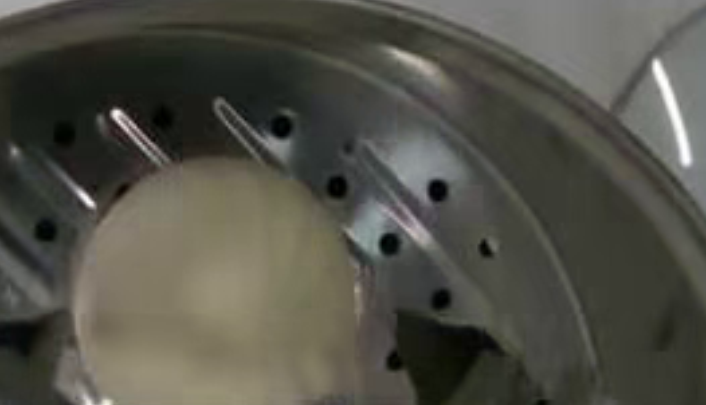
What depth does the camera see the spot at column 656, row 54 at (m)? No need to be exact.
0.48

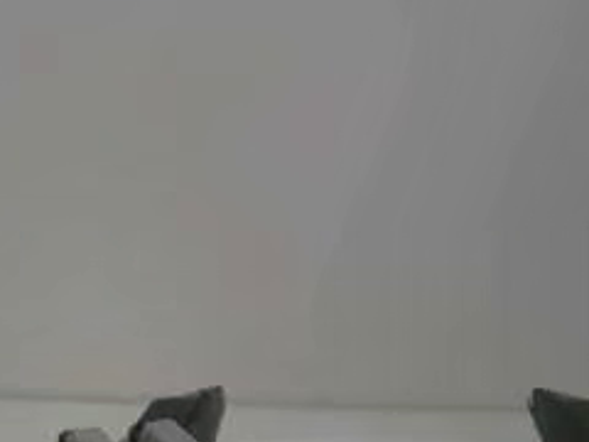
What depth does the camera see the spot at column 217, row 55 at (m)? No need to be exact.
0.58

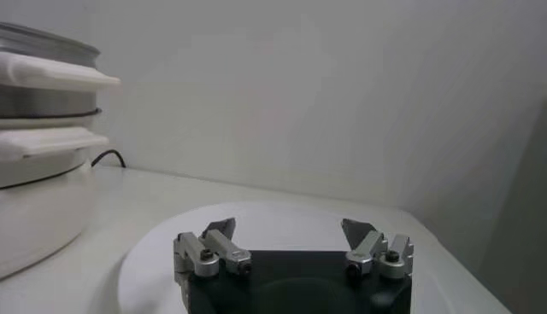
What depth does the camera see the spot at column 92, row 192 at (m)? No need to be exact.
0.35

